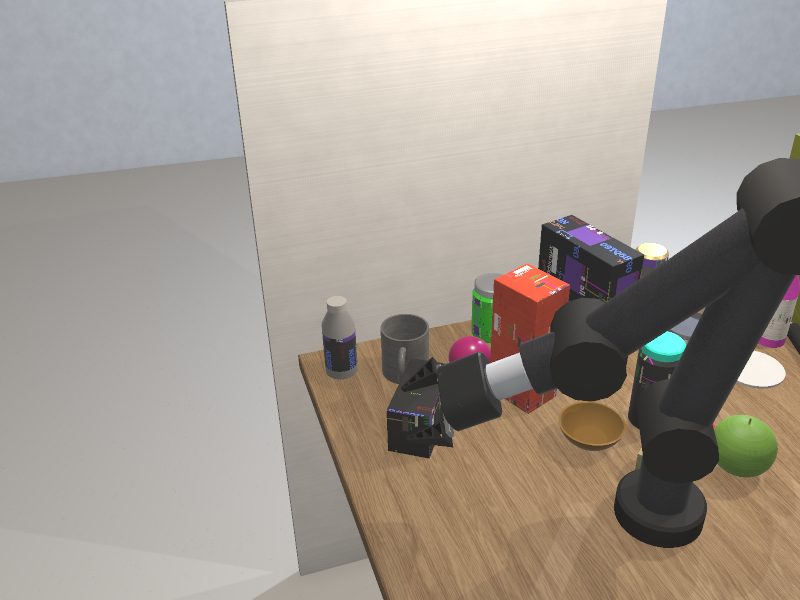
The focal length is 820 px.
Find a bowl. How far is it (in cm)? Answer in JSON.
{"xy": [591, 425], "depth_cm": 116.6}
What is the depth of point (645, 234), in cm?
357.7
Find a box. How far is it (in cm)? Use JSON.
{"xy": [412, 414], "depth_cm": 108.8}
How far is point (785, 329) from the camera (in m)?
1.305
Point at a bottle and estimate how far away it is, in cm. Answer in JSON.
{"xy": [339, 340], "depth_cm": 123.6}
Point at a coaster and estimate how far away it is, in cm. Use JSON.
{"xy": [762, 372], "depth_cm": 126.2}
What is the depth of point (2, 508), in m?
2.292
